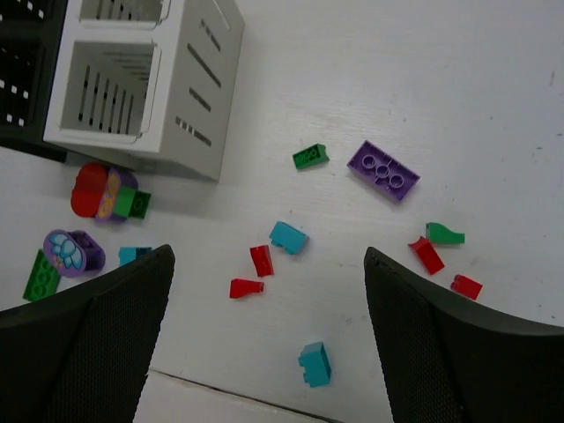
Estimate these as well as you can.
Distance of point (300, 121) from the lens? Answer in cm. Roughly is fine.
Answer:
38
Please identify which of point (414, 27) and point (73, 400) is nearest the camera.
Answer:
point (73, 400)
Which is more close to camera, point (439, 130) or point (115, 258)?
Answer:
point (439, 130)
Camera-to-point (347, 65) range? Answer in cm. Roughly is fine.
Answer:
37
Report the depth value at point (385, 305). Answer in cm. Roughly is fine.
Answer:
12
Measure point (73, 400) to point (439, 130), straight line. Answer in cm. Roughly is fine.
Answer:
36
